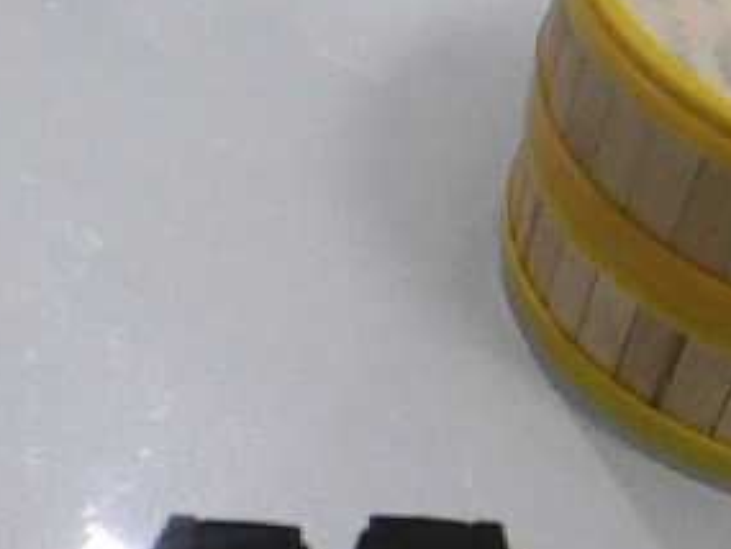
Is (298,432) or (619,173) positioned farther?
(298,432)

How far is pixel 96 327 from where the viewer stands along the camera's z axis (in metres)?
0.426

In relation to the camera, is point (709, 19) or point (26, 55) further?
point (26, 55)

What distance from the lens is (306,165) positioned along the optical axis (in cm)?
49.2

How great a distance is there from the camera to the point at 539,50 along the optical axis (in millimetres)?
419

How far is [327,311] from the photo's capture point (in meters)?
0.440

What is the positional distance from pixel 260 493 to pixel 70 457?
61mm

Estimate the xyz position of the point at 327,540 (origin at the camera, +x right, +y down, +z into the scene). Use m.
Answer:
(-0.012, 0.080, 0.374)

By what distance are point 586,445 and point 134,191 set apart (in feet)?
0.633

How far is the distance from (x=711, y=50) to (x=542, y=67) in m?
0.053

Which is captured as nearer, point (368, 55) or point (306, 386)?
point (306, 386)

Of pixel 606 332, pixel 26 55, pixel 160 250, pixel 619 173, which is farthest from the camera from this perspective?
pixel 26 55

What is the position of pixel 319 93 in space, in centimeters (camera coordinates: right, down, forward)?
(-1.9, -7.5, 52.5)

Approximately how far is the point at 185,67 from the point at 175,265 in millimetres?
116

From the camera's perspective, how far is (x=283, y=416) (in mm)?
406

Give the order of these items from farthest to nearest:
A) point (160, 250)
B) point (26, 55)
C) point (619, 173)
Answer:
point (26, 55) > point (160, 250) > point (619, 173)

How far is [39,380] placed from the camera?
0.407m

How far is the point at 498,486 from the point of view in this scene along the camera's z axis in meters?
0.394

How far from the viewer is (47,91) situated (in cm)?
51.2

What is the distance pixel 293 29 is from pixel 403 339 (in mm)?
183

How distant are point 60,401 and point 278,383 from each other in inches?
2.79

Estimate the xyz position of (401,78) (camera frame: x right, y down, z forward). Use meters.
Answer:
(0.015, -0.083, 0.535)

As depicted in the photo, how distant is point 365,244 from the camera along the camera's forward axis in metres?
0.464
